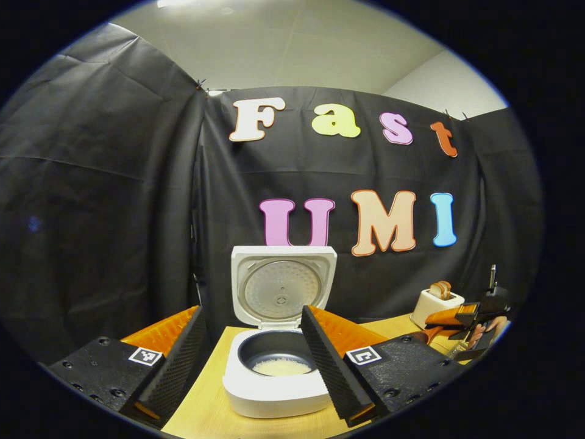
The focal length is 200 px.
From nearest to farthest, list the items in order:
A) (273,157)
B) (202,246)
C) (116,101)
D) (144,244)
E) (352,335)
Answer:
1. (352,335)
2. (116,101)
3. (144,244)
4. (202,246)
5. (273,157)

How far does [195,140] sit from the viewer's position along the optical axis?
2.476 feet

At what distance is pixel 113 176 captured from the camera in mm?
335

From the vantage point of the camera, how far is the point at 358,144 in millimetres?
842

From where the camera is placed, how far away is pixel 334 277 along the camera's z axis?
80.7cm

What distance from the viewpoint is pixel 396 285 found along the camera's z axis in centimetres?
80.0

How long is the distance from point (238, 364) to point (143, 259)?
1.483ft

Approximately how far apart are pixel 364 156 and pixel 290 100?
0.518 metres

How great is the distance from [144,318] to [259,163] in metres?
0.851

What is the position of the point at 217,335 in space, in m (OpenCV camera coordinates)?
(-0.331, 0.641, 0.735)

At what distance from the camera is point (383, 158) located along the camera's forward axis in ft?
2.751

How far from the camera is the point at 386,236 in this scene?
2.652 ft

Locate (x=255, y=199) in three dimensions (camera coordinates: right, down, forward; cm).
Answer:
(-16.4, -10.0, 84.4)

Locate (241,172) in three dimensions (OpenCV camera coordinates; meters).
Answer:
(-0.228, -0.246, 0.850)

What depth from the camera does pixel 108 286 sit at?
0.296 m

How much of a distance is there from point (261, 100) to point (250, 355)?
49.20 inches

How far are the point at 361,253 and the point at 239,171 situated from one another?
2.267 feet

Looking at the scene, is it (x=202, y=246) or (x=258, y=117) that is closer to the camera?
(x=202, y=246)

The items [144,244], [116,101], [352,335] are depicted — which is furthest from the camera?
[144,244]

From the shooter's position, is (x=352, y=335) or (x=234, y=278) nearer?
(x=352, y=335)

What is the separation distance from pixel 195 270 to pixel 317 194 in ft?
2.141

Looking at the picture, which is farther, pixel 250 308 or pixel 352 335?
pixel 250 308

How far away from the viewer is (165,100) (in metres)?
0.509
